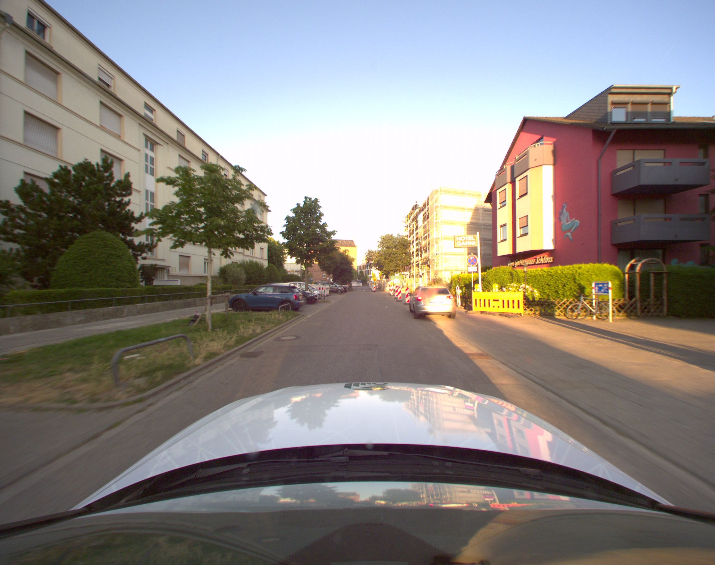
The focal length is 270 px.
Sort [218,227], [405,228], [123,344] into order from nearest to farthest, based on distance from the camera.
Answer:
[123,344] < [218,227] < [405,228]

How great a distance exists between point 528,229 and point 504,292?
27.6ft

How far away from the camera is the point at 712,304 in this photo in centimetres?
1047

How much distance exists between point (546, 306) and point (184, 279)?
2820 cm

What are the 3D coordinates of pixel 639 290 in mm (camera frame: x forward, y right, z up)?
(11919, 12349, -413)

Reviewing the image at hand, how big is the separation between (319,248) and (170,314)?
1070cm

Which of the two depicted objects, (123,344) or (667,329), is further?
(667,329)

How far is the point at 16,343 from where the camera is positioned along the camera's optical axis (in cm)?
663

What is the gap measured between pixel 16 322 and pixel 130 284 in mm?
5484

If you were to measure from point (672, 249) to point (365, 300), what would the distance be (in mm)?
20259

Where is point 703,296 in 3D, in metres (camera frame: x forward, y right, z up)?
(10.47, 13.34, -0.62)

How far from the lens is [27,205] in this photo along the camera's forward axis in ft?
38.6

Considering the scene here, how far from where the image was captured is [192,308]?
15037mm

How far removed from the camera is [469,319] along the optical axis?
11345 mm

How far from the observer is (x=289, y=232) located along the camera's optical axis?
2124 centimetres

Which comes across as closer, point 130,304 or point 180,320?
point 180,320

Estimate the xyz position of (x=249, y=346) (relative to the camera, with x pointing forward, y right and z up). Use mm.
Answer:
(6740, -2856, -1628)

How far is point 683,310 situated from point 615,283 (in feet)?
7.64

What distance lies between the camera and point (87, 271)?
1135 cm

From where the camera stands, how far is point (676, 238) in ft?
44.0

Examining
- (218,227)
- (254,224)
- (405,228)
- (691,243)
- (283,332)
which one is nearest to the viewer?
(218,227)

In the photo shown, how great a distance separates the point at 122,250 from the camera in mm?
12541
